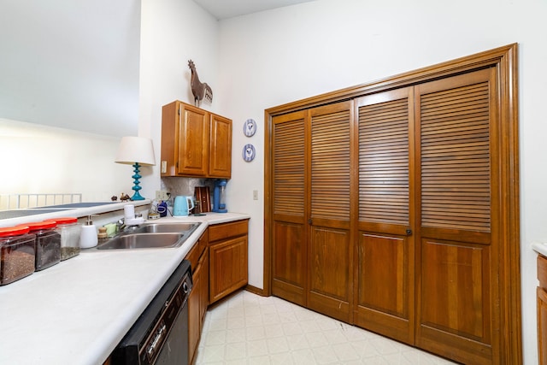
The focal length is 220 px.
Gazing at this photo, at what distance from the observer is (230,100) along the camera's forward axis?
2.71 m

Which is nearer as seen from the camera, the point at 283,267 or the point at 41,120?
the point at 41,120

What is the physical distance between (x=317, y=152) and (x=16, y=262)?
1937 mm

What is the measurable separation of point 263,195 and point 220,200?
24.9 inches

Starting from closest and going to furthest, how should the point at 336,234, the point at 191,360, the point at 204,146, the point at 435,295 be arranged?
the point at 191,360 < the point at 435,295 < the point at 336,234 < the point at 204,146

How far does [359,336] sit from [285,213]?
46.5 inches

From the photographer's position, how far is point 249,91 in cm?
254

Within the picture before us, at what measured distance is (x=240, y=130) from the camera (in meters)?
2.58

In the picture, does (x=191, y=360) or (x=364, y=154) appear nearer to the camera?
(x=191, y=360)

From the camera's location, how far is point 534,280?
1.25 metres

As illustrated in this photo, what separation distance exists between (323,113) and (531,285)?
1.79m

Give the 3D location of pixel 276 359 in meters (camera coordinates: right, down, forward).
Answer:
(0.02, 1.21, 1.48)

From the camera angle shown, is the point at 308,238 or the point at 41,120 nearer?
the point at 41,120

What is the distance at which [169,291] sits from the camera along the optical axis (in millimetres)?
841

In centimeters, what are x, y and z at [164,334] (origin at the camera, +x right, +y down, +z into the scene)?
(-37, 51, 73)

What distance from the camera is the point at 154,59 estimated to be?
2.21m

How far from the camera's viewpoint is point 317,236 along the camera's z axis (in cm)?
204

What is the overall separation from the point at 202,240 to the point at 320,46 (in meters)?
2.08

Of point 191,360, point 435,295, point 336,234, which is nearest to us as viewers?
point 191,360

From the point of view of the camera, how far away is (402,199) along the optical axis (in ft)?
5.40

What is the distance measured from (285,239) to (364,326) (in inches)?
38.3

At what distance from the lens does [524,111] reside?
4.25 feet

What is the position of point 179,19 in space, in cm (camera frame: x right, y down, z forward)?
(-105, -182, 242)
